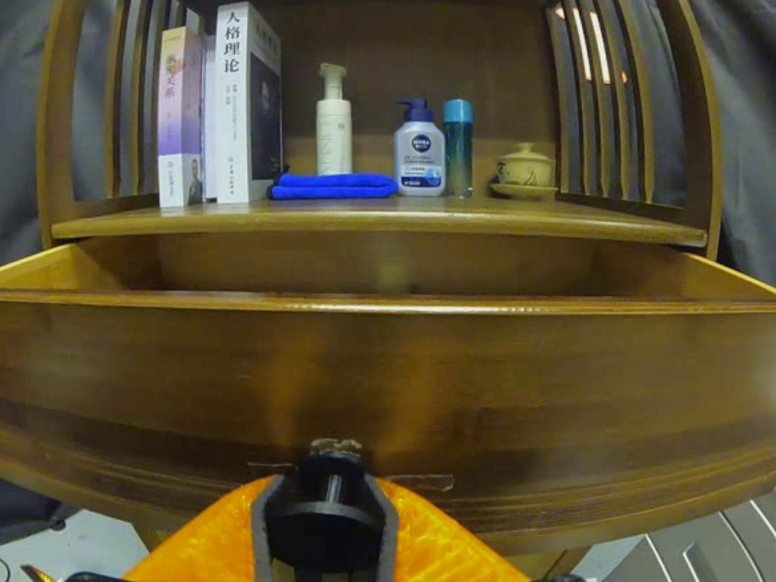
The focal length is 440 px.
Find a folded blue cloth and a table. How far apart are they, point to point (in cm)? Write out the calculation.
Folded blue cloth: at (332, 189), depth: about 45.2 cm
Table: at (379, 217), depth: about 27.3 cm
Gap in the image plane: about 8.6 cm
Depth gap = 45.2 - 27.3 = 17.9 cm
Distance = sqrt(gap in the image plane^2 + depth gap^2) = sqrt(8.6^2 + 17.9^2) = 19.9 cm
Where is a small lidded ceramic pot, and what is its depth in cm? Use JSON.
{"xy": [524, 169], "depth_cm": 48.0}
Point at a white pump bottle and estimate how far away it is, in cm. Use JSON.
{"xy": [334, 122], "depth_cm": 48.3}
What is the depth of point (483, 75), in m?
0.53
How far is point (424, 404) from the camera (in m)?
0.14
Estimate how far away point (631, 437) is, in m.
0.14
